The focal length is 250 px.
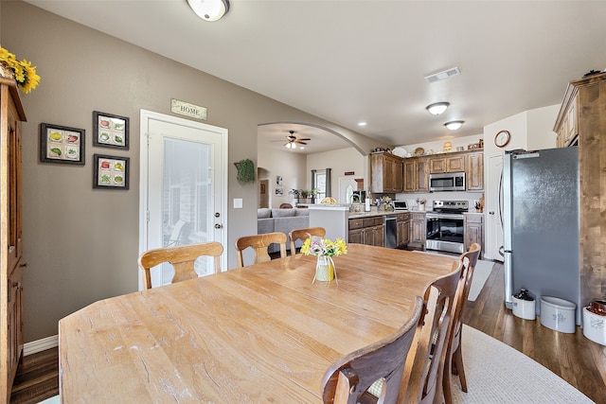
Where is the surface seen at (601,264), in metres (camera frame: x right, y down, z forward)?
(2.72, 0.57, 2.30)

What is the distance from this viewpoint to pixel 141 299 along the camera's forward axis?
3.75ft

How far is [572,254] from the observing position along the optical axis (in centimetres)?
245

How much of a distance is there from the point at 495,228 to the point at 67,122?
654 centimetres

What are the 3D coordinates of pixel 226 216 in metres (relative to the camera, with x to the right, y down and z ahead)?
(-0.95, 0.18, 3.17)

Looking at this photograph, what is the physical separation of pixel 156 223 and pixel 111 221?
0.38 m

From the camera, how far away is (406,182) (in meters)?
6.76

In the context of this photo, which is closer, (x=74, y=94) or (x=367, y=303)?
(x=367, y=303)

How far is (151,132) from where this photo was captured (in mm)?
2592

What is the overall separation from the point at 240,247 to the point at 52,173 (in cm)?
171

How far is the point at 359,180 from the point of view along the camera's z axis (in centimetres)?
826

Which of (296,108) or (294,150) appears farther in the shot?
(294,150)

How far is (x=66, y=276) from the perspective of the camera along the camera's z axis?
2119 millimetres

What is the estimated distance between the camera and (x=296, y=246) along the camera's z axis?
556 centimetres

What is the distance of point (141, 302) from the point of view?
1.11 metres

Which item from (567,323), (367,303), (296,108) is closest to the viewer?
(367,303)

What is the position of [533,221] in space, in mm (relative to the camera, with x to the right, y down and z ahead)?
(2448, 211, 2688)

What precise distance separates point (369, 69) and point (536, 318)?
318 cm

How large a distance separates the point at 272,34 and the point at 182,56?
3.45 feet

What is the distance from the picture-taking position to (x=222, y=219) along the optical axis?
313 centimetres

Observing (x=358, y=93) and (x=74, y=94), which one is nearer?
(x=74, y=94)

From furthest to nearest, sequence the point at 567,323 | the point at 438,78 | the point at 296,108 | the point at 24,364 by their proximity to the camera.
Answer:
the point at 296,108, the point at 438,78, the point at 567,323, the point at 24,364

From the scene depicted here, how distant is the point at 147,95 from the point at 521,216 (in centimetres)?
415
